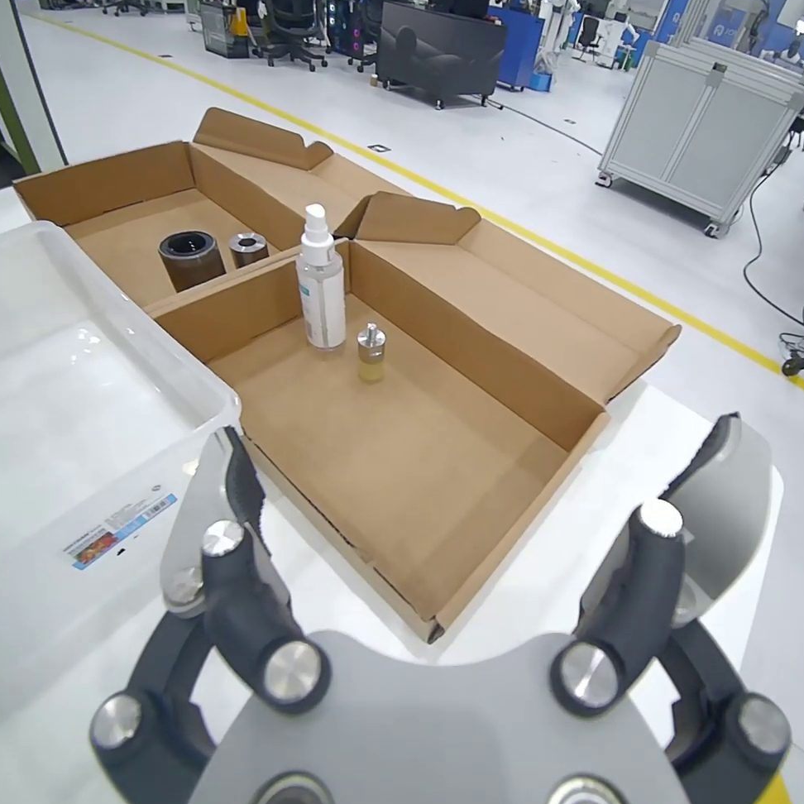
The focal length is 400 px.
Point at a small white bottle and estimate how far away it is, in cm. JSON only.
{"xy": [319, 267], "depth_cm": 34.0}
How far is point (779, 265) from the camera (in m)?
2.444
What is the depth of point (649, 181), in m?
2.695
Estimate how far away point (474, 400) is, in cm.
40.4
